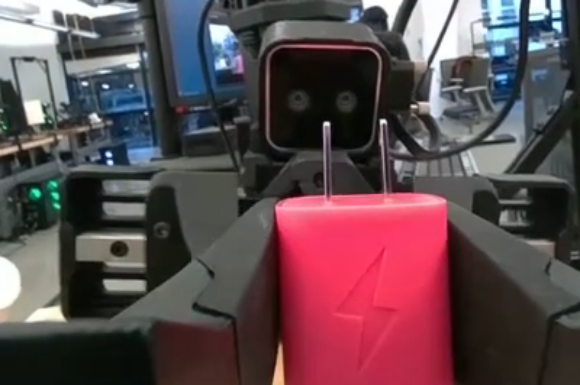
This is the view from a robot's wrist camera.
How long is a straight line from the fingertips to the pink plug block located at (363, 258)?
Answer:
It's 2 cm.
